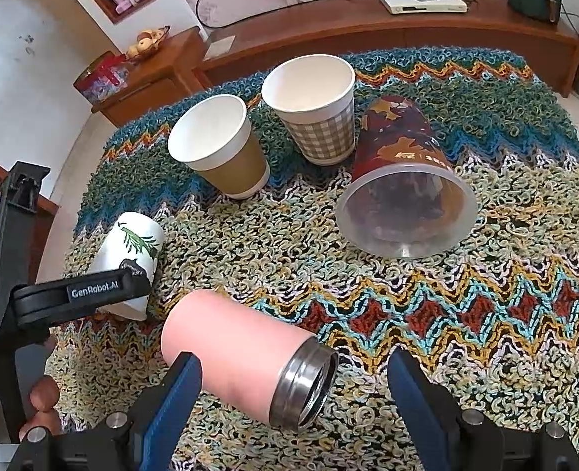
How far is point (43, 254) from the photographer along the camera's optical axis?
1.619 m

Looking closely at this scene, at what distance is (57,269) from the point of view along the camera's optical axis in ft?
4.806

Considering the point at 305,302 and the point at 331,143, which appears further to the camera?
the point at 331,143

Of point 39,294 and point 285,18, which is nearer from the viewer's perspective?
point 39,294

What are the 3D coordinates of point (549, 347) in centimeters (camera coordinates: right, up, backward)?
(18.6, -7.2, -15.0)

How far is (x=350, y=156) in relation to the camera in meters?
0.277

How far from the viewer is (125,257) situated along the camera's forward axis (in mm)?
234

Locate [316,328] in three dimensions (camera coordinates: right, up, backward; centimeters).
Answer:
(1.9, -6.6, -21.2)

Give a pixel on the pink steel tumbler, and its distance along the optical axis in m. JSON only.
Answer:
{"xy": [241, 360], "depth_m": 0.158}

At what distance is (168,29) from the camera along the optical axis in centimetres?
113.5

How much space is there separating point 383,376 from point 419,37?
122.7 centimetres

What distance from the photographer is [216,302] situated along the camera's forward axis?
192 mm

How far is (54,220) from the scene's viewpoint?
1.730 meters

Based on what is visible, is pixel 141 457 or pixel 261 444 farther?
pixel 261 444

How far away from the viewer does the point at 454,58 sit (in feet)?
0.992

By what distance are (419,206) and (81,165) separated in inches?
94.89

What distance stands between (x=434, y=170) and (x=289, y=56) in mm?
1178

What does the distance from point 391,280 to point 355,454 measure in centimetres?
12.6
